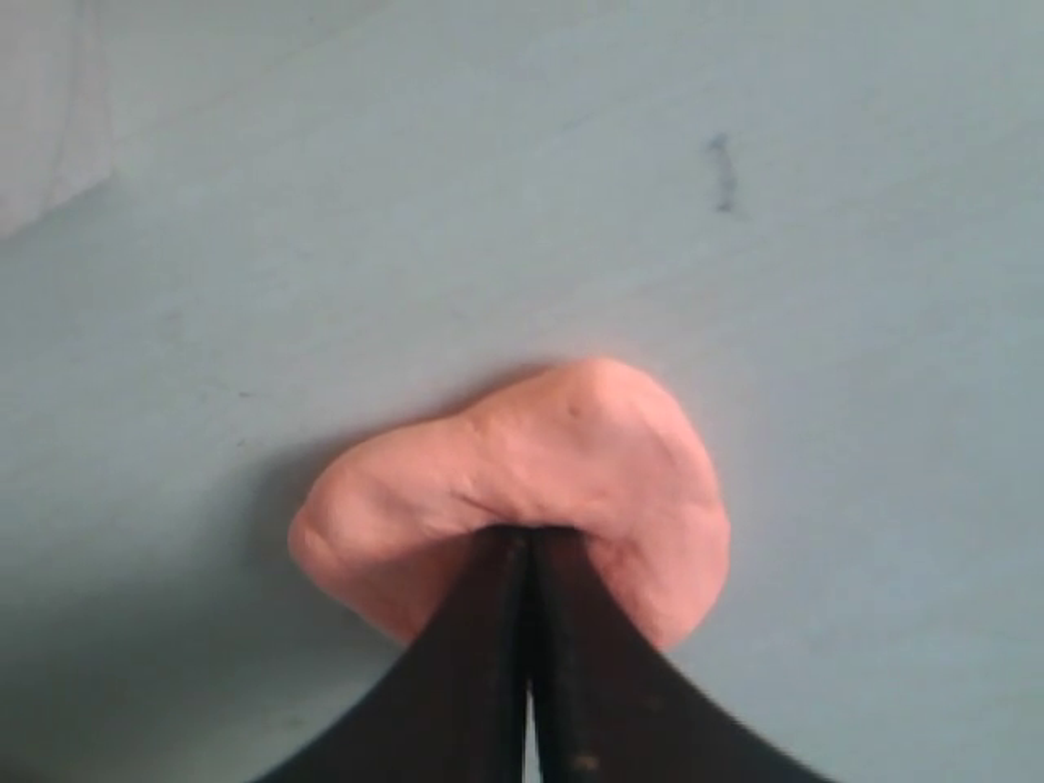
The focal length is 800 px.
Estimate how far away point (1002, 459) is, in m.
0.127
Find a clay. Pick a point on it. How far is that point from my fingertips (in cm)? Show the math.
Where the fingertips would meet: at (530, 583), depth ≈ 12.0 cm
Clay: at (584, 447), depth ≈ 11.2 cm
Ahead = object depth − fingertip depth = 11.2 − 12.0 = -0.8 cm
Right of the fingertips ≈ 0.7 cm
Down from the fingertips ≈ -2.1 cm
Distance = √(ahead² + right² + down²) = √((-0.8)² + 0.7² + (-2.1)²) = 2.4 cm
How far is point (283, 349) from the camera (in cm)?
11.5
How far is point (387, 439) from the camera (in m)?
0.116
